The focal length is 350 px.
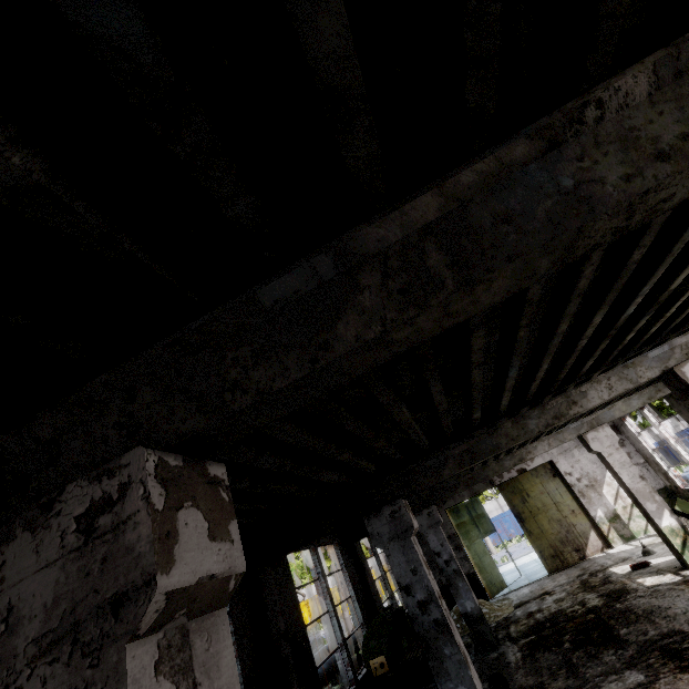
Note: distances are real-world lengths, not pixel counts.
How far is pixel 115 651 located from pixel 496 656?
39.6 ft

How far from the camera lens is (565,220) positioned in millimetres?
1395

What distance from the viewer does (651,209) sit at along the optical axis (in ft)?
4.92

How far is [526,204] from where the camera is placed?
1.42 m

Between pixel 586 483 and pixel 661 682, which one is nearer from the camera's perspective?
pixel 661 682

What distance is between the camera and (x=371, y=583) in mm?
12084

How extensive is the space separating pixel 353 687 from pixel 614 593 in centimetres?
770

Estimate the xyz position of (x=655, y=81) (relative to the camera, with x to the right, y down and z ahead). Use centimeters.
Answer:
(118, -100, 138)

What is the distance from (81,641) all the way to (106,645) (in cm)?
11

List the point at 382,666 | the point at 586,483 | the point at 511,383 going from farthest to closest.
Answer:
the point at 586,483 > the point at 382,666 > the point at 511,383

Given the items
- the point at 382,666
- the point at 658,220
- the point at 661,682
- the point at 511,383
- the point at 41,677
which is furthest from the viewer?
the point at 382,666

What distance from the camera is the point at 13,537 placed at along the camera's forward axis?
1.46 meters

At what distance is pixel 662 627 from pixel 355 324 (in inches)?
410

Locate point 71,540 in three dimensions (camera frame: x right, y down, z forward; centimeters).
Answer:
(-107, 77, 137)

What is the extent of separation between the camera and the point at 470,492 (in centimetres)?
1701

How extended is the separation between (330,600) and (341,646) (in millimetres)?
983

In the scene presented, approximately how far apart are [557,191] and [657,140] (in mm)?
395

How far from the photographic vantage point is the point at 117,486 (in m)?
1.40

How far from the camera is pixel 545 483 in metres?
16.5

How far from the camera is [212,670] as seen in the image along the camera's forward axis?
1373 millimetres

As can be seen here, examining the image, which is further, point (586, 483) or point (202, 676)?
point (586, 483)

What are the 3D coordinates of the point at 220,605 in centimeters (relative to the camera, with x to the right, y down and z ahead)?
(-55, 116, 156)
